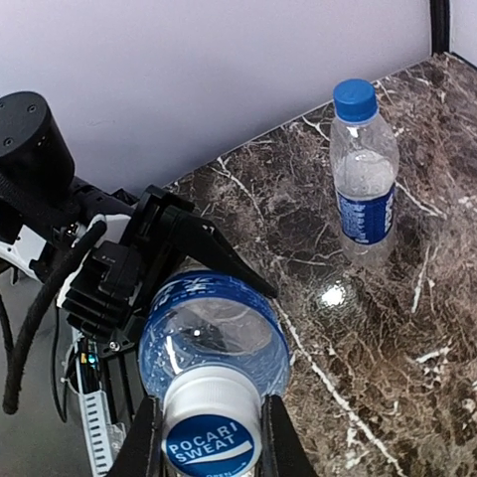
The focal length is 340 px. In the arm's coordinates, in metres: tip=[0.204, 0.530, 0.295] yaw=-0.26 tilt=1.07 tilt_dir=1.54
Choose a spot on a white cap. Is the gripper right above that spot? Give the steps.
White cap: at (212, 437)
Spot straight below the gripper: (211, 412)
Gap right in the image ≈ 0.004 m
Gap up in the image ≈ -0.008 m
Image right, in the arm's axes = (cos(yaw), sin(yaw)) = (cos(-0.26), sin(-0.26)) = (0.966, -0.257)
Image up, in the arm's axes = (-sin(yaw), cos(yaw)) = (0.257, 0.966)
Move = gap right * image right + gap up * image up = 0.004 * (0.966, -0.257) + (-0.008) * (0.257, 0.966) = (0.002, -0.009) m
Target = tip + move = (0.204, 0.530) + (0.002, -0.009) = (0.206, 0.521) m
Length of the move = sqrt(0.002^2 + (-0.009)^2) = 0.009 m
Lined up (within 0.02 m)? 0.009 < 0.02, so yes
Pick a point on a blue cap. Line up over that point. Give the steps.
Blue cap: at (355, 96)
Spot straight below the gripper: (211, 412)
Gap right in the image ≈ 0.086 m
Gap up in the image ≈ 0.179 m
Image right, in the arm's axes = (cos(yaw), sin(yaw)) = (cos(-0.26), sin(-0.26)) = (0.966, -0.257)
Image up, in the arm's axes = (-sin(yaw), cos(yaw)) = (0.257, 0.966)
Move = gap right * image right + gap up * image up = 0.086 * (0.966, -0.257) + 0.179 * (0.257, 0.966) = (0.129, 0.151) m
Target = tip + move = (0.204, 0.530) + (0.129, 0.151) = (0.333, 0.681) m
Length of the move = sqrt(0.129^2 + 0.151^2) = 0.199 m
Already lined up (within 0.02 m)? 0.199 >= 0.02, so no
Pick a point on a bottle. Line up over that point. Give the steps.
Bottle: at (364, 149)
Spot straight below the gripper: (211, 412)
Gap right in the image ≈ 0.085 m
Gap up in the image ≈ 0.167 m
Image right, in the arm's axes = (cos(yaw), sin(yaw)) = (cos(-0.26), sin(-0.26)) = (0.966, -0.257)
Image up, in the arm's axes = (-sin(yaw), cos(yaw)) = (0.257, 0.966)
Move = gap right * image right + gap up * image up = 0.085 * (0.966, -0.257) + 0.167 * (0.257, 0.966) = (0.125, 0.139) m
Target = tip + move = (0.204, 0.530) + (0.125, 0.139) = (0.329, 0.669) m
Length of the move = sqrt(0.125^2 + 0.139^2) = 0.187 m
Already lined up (within 0.02 m)? 0.187 >= 0.02, so no
